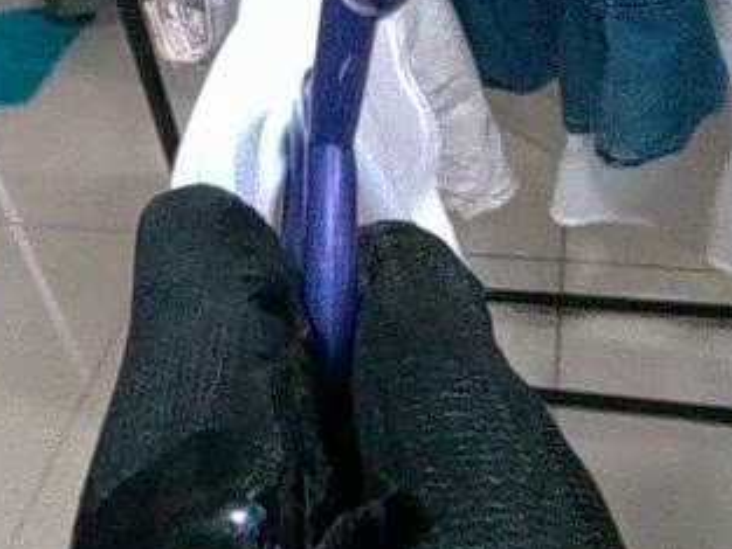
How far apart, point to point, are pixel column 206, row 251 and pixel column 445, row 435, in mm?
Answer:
26 millimetres.
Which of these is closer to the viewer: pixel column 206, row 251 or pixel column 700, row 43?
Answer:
Pixel column 206, row 251.
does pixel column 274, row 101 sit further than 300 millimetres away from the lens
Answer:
No.
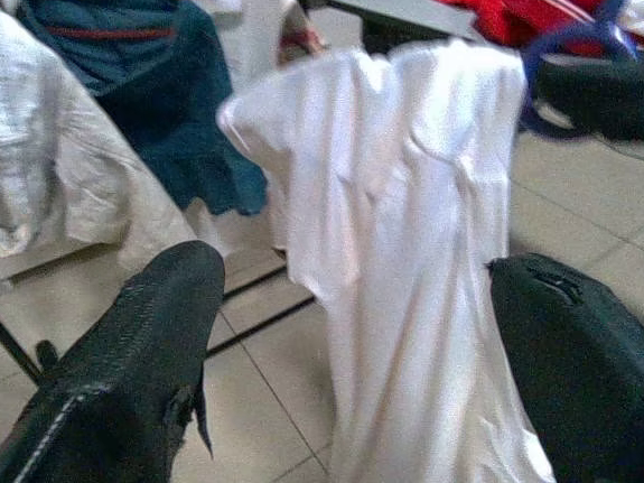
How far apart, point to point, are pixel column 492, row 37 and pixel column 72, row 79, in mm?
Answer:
545 millimetres.
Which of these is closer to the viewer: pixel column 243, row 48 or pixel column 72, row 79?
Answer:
Pixel column 72, row 79.
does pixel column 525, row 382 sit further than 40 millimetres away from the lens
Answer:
Yes.
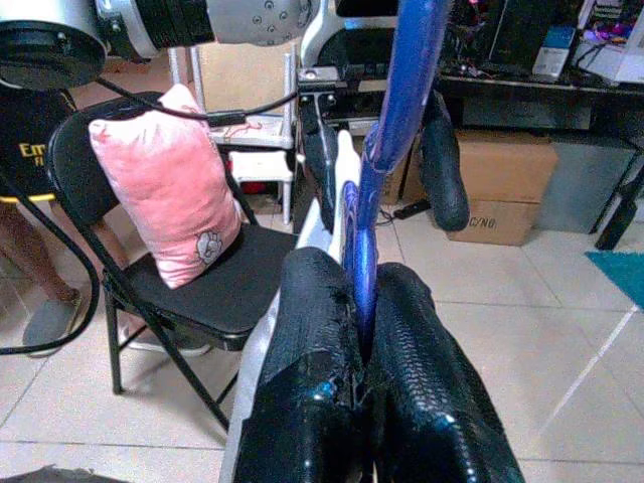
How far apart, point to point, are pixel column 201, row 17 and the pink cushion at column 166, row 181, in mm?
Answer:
620 millimetres.
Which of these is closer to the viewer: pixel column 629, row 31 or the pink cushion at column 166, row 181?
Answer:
The pink cushion at column 166, row 181.
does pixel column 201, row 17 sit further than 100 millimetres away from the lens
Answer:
Yes.
